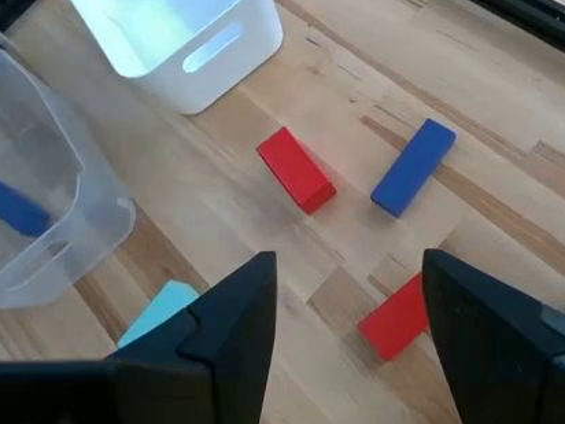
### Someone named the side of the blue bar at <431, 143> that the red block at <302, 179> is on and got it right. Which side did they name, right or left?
left

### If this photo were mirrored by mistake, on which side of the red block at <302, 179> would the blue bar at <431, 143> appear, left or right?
left

